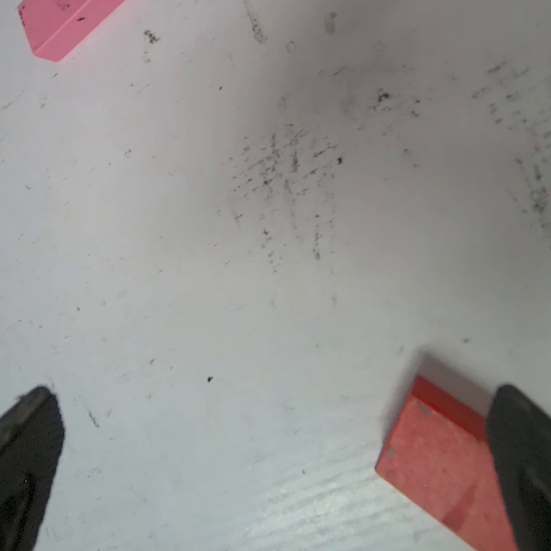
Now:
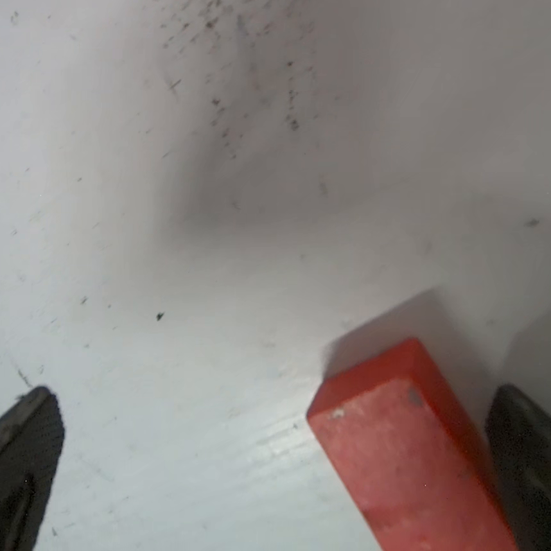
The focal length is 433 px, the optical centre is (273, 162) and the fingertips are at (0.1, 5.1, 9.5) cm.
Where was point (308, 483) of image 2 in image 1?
[309, 518]
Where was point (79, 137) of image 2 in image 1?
[164, 241]
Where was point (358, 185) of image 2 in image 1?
[357, 301]
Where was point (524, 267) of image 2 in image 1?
[461, 369]
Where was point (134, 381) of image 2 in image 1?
[183, 428]
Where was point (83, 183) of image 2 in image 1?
[163, 274]
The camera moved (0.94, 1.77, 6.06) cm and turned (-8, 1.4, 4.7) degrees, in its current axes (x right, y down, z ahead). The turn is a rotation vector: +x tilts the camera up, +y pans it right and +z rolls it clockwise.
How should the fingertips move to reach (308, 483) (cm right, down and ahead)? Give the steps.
Match in image 1: (309, 518)
Lens distortion: small, but non-square pixels can throw off triangulation
Depth ≈ 12.1 cm
Right of the camera ≈ 1.0 cm
Down from the camera ≈ 8.4 cm
From the fingertips = (right, down, depth) − fingertips = (1.0, 8.4, 12.1) − (0.1, 5.1, 9.5) = (0.9, 3.3, 2.6) cm
Between the fingers? no
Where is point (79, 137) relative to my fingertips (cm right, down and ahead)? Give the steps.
Match in image 1: (164, 241)
Lens distortion: small
With the camera's turn undone = (164, 241) rotated by (8, -1.4, -4.7) degrees = (159, 189)
Parallax in x = 159 − 79 = 80 px
Pixels from centre = 159 − 273 = -114 px
Depth = (focal length × move right − pixels from centre × move ahead) ÷ parallax = (433 × 0.94 − (-114) × 6.06) ÷ 80 = (407.02 − (-690.84)) ÷ 80 = 1097.86 ÷ 80 = 13.7 cm
Right of the camera = (x − centre x) × depth ÷ focal length = (79 − 273) × 13.7 ÷ 433 = -6.1 cm
Down from the camera = (y − centre y) × depth ÷ focal length = (137 − 162) × 13.7 ÷ 433 = -0.8 cm
From the fingertips = (right, down, depth) − fingertips = (-6.1, -0.8, 13.7) − (0.1, 5.1, 9.5) = (-6.2, -5.9, 4.2) cm
Between the fingers? no
